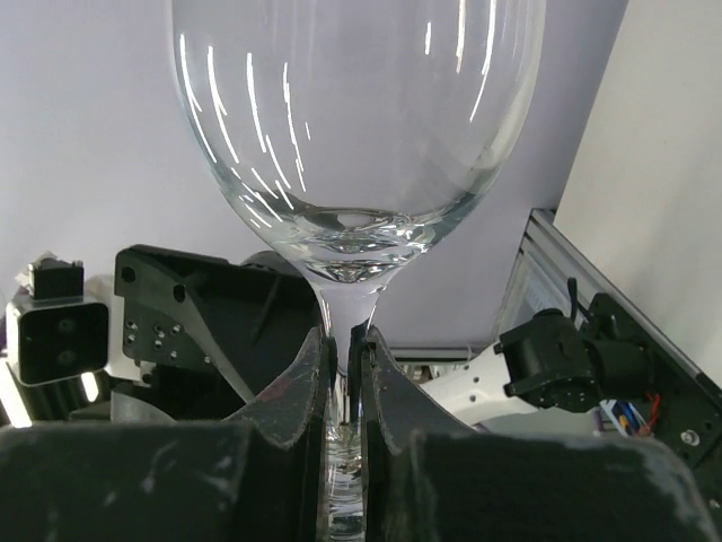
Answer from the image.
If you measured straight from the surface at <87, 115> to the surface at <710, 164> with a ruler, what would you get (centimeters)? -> 69.5
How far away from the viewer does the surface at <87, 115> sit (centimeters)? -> 56.2
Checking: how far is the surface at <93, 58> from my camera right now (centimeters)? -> 53.0
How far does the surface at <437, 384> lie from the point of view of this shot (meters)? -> 0.479
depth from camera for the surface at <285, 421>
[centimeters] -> 7.3
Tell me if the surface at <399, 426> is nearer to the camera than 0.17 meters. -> Yes
